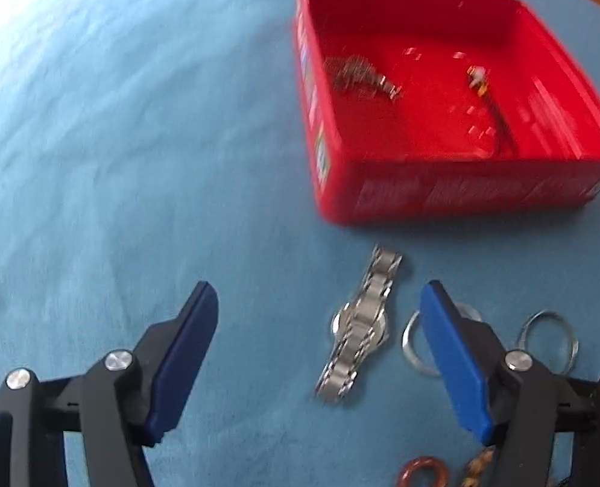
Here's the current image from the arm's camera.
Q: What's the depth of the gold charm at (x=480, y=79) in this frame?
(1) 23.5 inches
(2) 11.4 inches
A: (2) 11.4 inches
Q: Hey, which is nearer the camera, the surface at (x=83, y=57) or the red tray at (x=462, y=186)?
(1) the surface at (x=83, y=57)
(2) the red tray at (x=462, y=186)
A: (2) the red tray at (x=462, y=186)
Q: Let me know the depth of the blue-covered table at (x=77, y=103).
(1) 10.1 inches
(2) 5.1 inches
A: (1) 10.1 inches
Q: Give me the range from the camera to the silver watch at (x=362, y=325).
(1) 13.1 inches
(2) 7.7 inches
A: (2) 7.7 inches
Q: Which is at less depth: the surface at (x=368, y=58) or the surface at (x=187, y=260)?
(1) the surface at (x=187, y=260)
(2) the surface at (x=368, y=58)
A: (1) the surface at (x=187, y=260)
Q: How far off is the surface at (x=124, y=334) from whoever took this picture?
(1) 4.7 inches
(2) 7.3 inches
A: (2) 7.3 inches
